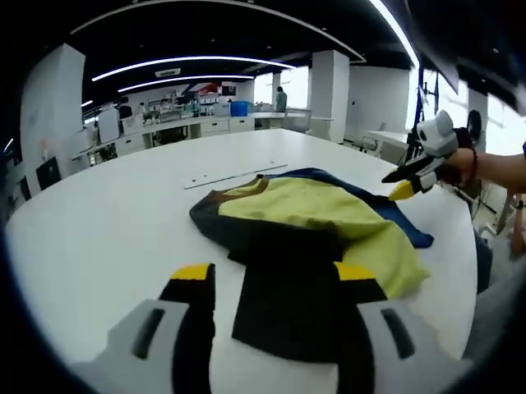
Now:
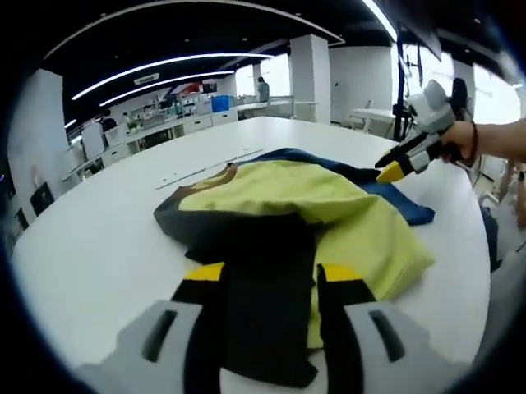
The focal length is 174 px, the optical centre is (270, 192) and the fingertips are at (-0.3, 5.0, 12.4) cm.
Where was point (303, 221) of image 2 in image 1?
[328, 237]
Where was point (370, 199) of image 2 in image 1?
[385, 223]
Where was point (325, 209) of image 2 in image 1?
[347, 229]
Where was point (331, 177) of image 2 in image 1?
[353, 201]
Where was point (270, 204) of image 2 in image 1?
[301, 219]
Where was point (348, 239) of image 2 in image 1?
[364, 255]
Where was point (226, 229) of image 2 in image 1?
[262, 237]
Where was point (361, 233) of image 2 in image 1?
[375, 251]
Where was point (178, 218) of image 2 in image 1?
[220, 222]
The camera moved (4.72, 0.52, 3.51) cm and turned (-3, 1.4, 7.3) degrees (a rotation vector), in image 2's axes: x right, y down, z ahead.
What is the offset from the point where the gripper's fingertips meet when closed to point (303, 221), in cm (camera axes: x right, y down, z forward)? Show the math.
Match in image 1: (328, 237)
Lens distortion: too large to triangulate
Depth by eye ≈ 16.2 cm
Right of the camera = (x − centre x) × depth ÷ focal length = (303 − 270) × 16.2 ÷ 174 = 3.1 cm
Down from the camera = (y − centre y) × depth ÷ focal length = (221 − 192) × 16.2 ÷ 174 = 2.7 cm
From the fingertips = (right, down, depth) − fingertips = (3.1, 2.7, 16.2) − (-0.3, 5.0, 12.4) = (3.4, -2.3, 3.8) cm
Between the fingers? no
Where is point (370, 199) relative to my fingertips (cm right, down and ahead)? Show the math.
Match in image 1: (385, 223)
Lens distortion: too large to triangulate
Depth by eye ≈ 15.4 cm
Right of the camera ≈ 10.1 cm
Down from the camera ≈ 0.6 cm
From the fingertips = (right, down, depth) − fingertips = (10.1, 0.6, 15.4) − (-0.3, 5.0, 12.4) = (10.4, -4.4, 3.0) cm
Between the fingers? no
